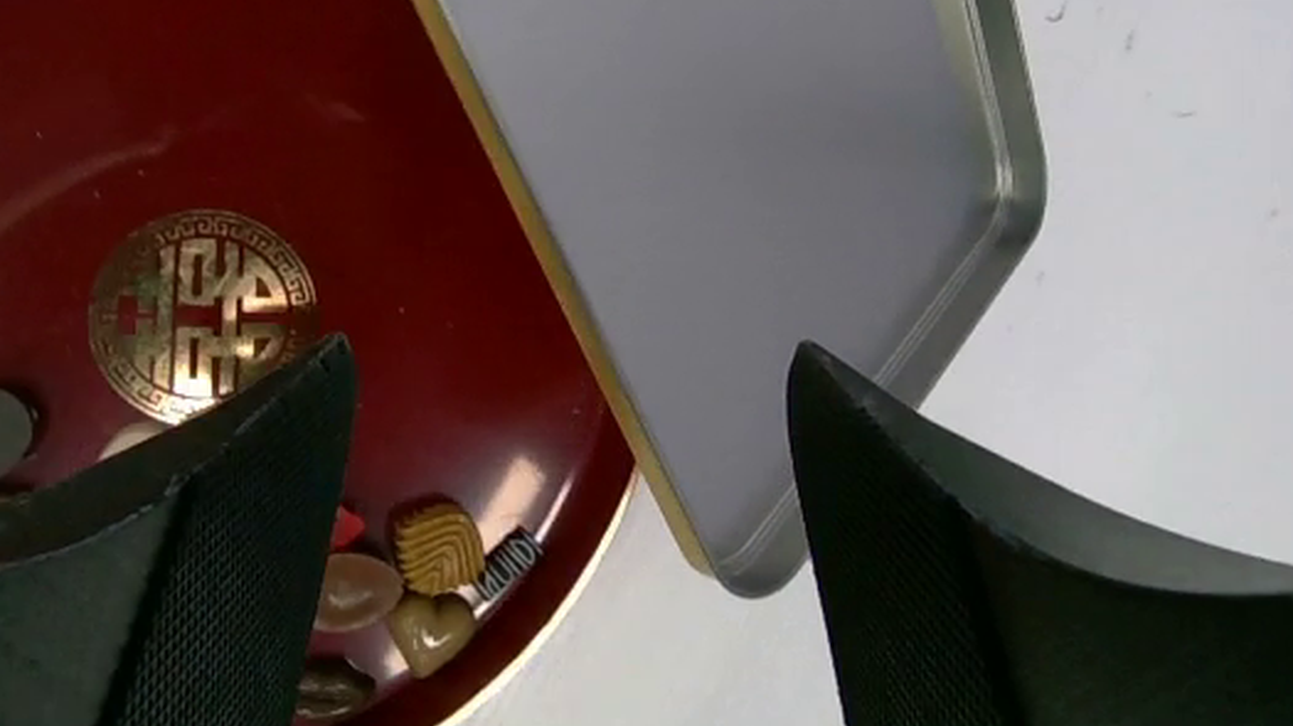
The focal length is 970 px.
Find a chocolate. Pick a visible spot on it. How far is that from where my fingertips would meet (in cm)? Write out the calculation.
Where the fingertips would meet: at (566, 361), depth ~ 14.9 cm
Chocolate: at (365, 589), depth ~ 30.5 cm
Forward = object depth - fingertip depth = 30.5 - 14.9 = 15.6 cm
Right of the fingertips ~ -6.7 cm
Down from the fingertips ~ 9.1 cm
Total distance = sqrt(forward**2 + right**2 + down**2) = sqrt(15.6**2 + (-6.7)**2 + 9.1**2) = 19.3 cm
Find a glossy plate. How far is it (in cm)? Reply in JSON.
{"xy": [124, 38], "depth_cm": 31.5}
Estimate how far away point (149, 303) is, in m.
0.310
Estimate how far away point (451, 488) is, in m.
0.332
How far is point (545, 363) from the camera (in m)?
0.346
